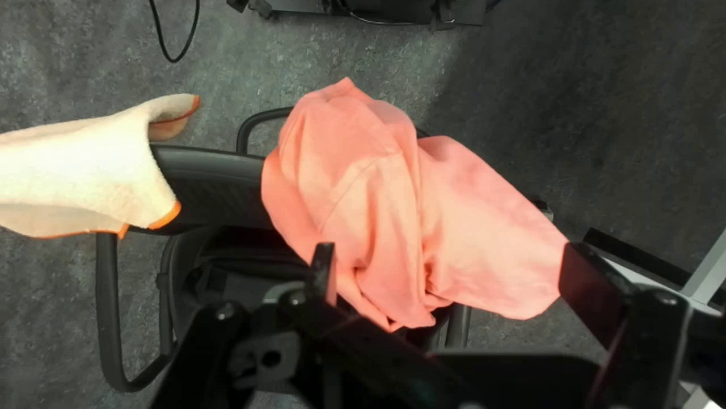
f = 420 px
- What's the z-distance of pixel column 493, row 84 from the camera (millimeters)? Roughly is fine.
- Estimated at 1163 mm.
- Find the distance between pixel column 164, row 27 and pixel column 548, row 130. Measure in millimeters. Roughly is fine.
- The distance is about 1133 mm.
- Depth estimate for pixel column 164, row 27, please. Measure in millimeters. Roughly is fine.
- I'd say 1192 mm.
- How far into the scene is pixel column 548, row 130, counting from the camera (millimeters)? Roughly is fine.
- Approximately 1182 mm.
- how much farther is pixel column 616, row 234 compared to pixel column 332, row 113
Measure in millimeters. Roughly is fine.
- 954 mm behind.
- Estimate the camera's range to pixel column 353, row 257. Measure in millimeters. Roughly is fine.
- Pixel column 353, row 257 sits about 279 mm away.
- Could you tell me how far apart pixel column 353, row 257 and pixel column 493, row 84 really are (millimeters)? Roughly is fine.
- Best guess: 1027 mm.
